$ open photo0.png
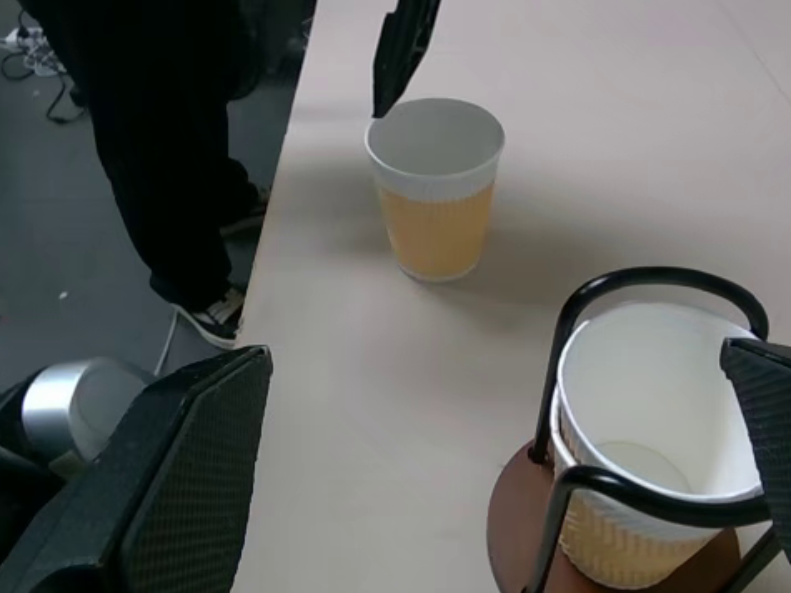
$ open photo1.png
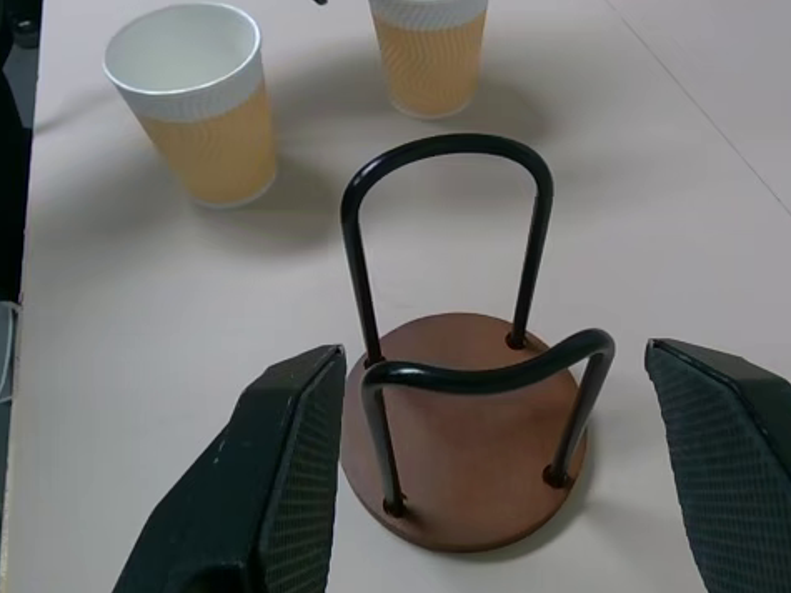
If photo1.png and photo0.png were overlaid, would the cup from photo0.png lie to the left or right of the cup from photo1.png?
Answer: right
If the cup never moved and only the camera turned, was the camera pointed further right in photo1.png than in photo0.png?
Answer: yes
